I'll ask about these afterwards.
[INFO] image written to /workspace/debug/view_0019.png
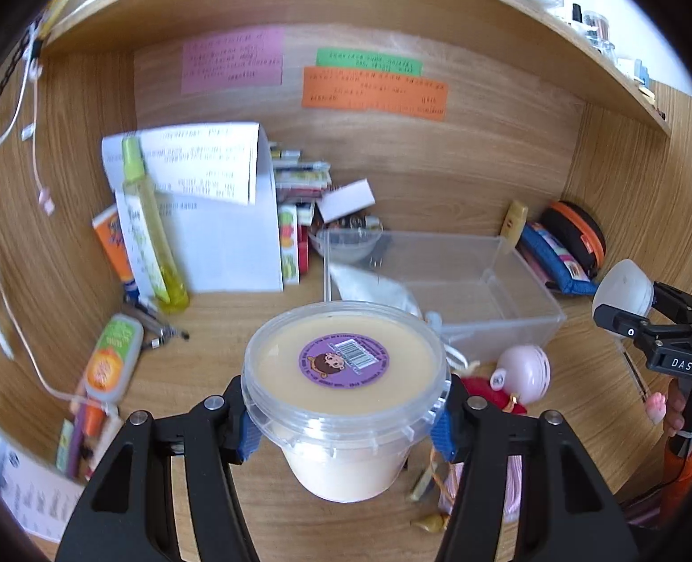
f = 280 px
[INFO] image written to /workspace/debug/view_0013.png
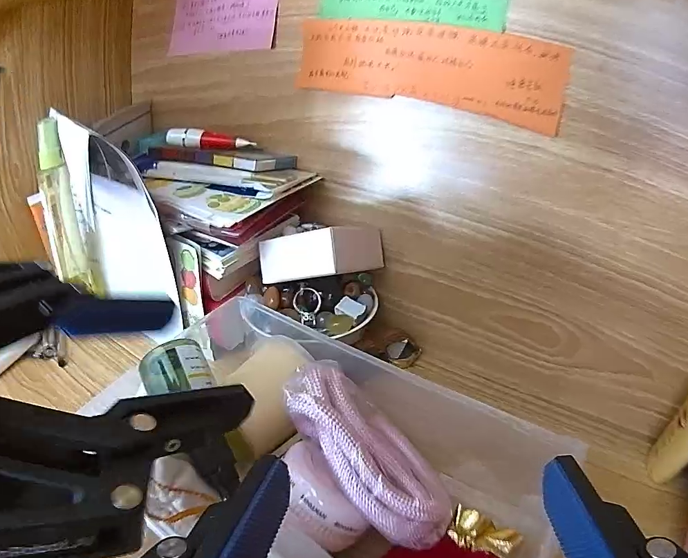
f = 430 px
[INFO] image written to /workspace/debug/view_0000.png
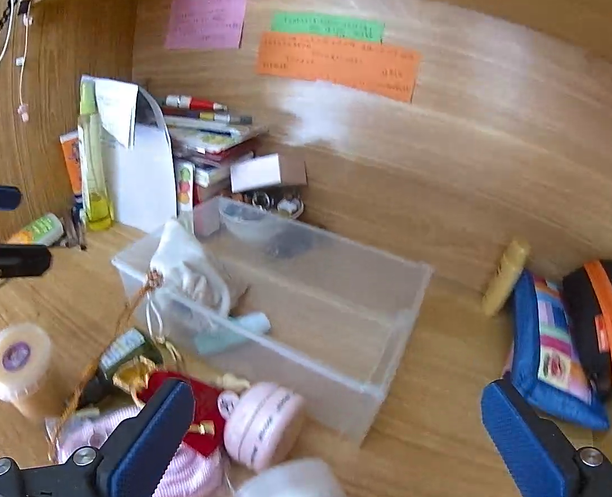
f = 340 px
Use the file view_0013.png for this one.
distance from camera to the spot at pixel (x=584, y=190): 24.8 cm.
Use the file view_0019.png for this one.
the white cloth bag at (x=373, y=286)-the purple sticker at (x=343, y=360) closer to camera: The purple sticker.
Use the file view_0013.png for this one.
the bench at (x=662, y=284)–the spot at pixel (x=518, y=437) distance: 15.5 cm.
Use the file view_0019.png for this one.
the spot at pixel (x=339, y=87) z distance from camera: 30.3 cm.
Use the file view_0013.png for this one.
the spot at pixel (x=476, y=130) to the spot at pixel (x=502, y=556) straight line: 26.7 cm.
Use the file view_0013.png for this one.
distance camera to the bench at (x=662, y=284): 23.6 cm.
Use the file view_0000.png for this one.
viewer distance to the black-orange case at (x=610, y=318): 21.5 cm.
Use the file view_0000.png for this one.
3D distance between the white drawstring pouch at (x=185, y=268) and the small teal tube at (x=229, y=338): 7.7 cm.
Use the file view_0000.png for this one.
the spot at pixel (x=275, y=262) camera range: 39.7 cm.
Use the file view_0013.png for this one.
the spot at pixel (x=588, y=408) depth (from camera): 30.2 cm.
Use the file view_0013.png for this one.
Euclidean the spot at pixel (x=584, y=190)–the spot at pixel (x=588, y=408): 18.3 cm.
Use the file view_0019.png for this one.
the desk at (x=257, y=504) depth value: 15.1 cm.
